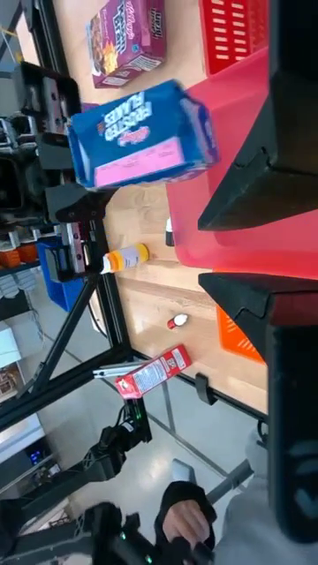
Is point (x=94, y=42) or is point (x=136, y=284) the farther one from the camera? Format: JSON {"result": "point (x=136, y=284)"}
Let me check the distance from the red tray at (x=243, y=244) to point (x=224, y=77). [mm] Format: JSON {"result_mm": 183}
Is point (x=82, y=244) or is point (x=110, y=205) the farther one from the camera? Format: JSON {"result": "point (x=110, y=205)"}
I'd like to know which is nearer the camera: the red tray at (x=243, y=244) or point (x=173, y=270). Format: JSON {"result": "red tray at (x=243, y=244)"}
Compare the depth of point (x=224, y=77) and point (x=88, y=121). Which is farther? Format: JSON {"result": "point (x=224, y=77)"}
